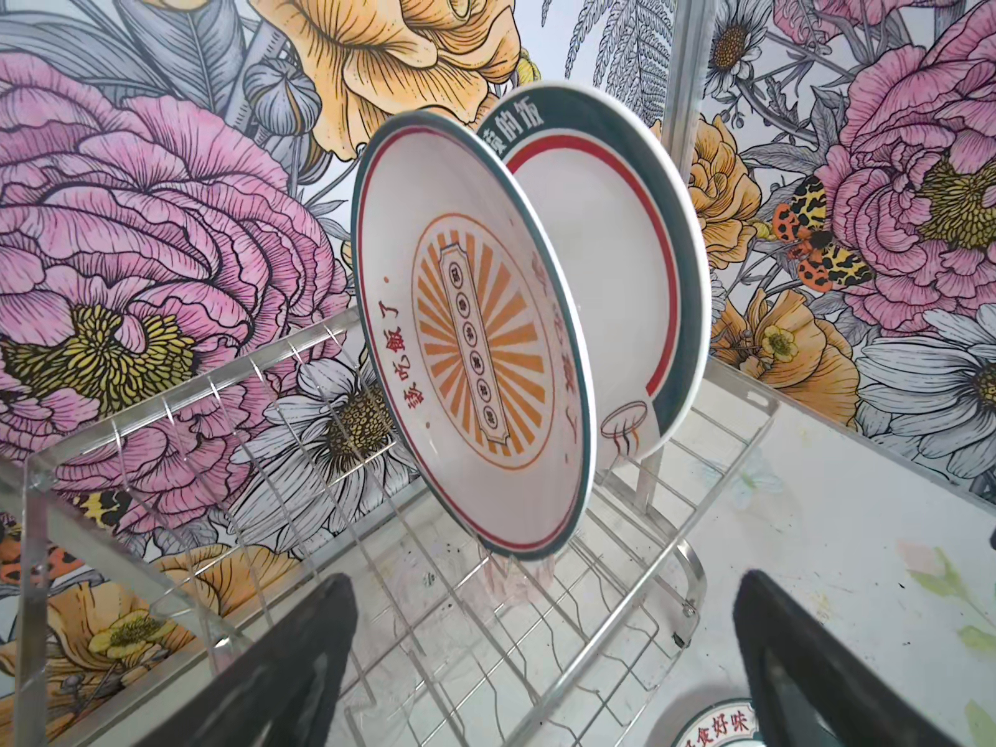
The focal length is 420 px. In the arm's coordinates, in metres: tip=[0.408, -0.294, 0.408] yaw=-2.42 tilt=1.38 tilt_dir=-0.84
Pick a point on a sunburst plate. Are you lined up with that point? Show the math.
Sunburst plate: pixel (476, 336)
Where the gripper would land if lowered vertically: below the image
Error right in the image ≈ -0.034 m
Error up in the image ≈ 0.130 m
Image right, in the arm's axes = (cos(yaw), sin(yaw)) = (cos(-2.42), sin(-2.42)) = (-0.751, -0.661)
Image up, in the arm's axes = (-sin(yaw), cos(yaw)) = (0.661, -0.751)
Move = error right × image right + error up × image up = -0.034 × (-0.751, -0.661) + 0.130 × (0.661, -0.751) = (0.111, -0.075) m
Target = tip + move = (0.408, -0.294) + (0.111, -0.075) = (0.519, -0.369) m
Length of the move = √(0.111² + (-0.075)²) = 0.134 m
Lined up (within 0.02 m)? 0.134 ≥ 0.02, so no
